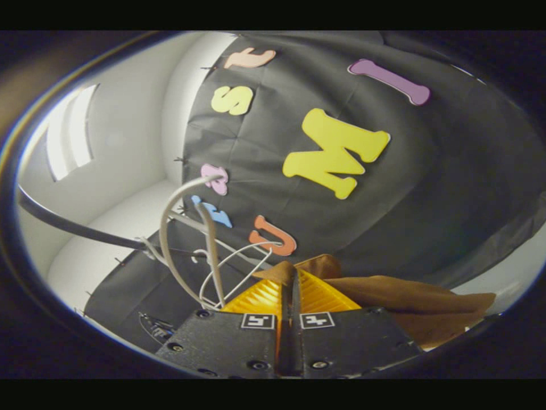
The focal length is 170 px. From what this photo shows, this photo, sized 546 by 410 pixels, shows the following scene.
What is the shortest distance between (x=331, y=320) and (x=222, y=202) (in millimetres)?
944

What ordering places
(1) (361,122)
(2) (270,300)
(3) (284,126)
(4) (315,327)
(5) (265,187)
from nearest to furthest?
(4) (315,327), (2) (270,300), (1) (361,122), (3) (284,126), (5) (265,187)

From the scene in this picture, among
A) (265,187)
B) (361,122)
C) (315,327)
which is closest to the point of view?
(315,327)

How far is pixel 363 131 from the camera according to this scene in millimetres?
400

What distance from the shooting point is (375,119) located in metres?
0.35

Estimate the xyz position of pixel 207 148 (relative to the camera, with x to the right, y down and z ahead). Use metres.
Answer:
(-0.321, -0.315, 0.752)

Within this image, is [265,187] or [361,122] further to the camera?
[265,187]

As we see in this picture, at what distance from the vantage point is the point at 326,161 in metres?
0.54

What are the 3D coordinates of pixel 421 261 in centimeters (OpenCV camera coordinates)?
(69.4, 28.6, 52.2)

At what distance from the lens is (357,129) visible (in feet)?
1.33

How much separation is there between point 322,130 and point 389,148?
0.709ft

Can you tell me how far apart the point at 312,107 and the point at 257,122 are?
0.712 feet

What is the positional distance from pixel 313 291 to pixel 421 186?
56.3cm

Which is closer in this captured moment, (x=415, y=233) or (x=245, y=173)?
(x=415, y=233)

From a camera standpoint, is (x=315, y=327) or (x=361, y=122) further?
(x=361, y=122)

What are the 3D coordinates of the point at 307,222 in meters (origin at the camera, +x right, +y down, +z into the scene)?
(0.152, 0.089, 0.751)

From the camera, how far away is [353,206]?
59.4 centimetres

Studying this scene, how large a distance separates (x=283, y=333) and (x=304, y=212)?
2.214 ft

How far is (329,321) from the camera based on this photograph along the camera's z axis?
0.06m

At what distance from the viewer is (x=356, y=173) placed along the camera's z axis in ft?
1.68

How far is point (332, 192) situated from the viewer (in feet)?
1.98

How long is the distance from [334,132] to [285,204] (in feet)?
1.32

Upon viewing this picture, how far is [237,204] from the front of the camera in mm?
897
